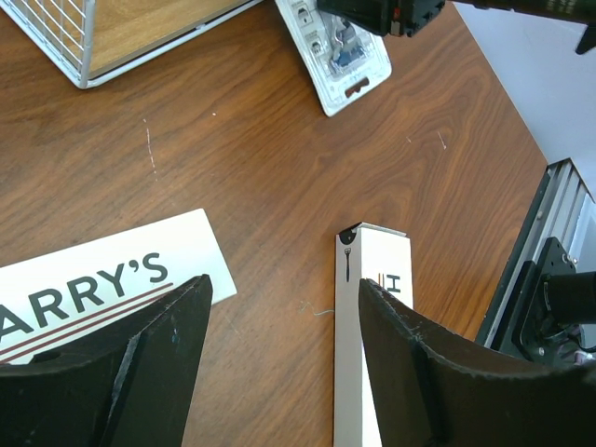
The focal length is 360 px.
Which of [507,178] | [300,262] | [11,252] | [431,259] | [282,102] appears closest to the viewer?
[11,252]

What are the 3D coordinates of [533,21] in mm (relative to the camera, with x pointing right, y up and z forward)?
(341, 305, 535)

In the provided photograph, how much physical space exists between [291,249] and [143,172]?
120 mm

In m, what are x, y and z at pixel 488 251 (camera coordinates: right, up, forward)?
(0.225, -0.031, 0.441)

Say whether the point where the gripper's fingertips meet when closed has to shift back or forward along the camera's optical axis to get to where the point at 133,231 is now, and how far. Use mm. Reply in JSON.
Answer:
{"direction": "forward", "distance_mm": 48}

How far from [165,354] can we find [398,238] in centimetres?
24.1

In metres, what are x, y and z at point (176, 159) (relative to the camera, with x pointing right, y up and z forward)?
(-0.089, 0.047, 0.253)

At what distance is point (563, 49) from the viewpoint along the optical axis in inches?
21.11

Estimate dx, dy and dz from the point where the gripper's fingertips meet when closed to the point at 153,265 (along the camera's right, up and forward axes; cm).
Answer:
(-7.4, 0.3, 4.9)

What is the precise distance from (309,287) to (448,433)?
0.750ft

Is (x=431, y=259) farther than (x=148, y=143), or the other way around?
(x=431, y=259)

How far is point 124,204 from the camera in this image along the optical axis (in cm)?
22.8

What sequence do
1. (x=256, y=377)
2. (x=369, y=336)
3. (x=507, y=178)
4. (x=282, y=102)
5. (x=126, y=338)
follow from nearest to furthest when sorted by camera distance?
(x=126, y=338) < (x=369, y=336) < (x=256, y=377) < (x=282, y=102) < (x=507, y=178)

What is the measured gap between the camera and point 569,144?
0.613 meters

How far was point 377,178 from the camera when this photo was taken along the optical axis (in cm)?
36.0

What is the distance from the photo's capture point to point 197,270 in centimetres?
21.0

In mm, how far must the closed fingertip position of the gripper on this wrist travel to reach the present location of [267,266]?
126

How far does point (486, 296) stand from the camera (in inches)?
16.44

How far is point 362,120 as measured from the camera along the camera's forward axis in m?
0.368

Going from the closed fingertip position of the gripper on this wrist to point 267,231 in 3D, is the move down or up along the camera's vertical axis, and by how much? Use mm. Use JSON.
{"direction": "up", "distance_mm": 21}

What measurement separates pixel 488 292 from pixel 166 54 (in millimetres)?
409

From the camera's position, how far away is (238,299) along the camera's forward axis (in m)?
0.255

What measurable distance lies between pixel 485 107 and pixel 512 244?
0.659 feet

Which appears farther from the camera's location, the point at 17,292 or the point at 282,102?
the point at 282,102

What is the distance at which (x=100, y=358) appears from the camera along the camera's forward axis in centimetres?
7.0

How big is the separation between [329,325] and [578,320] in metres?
0.344

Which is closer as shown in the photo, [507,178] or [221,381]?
[221,381]
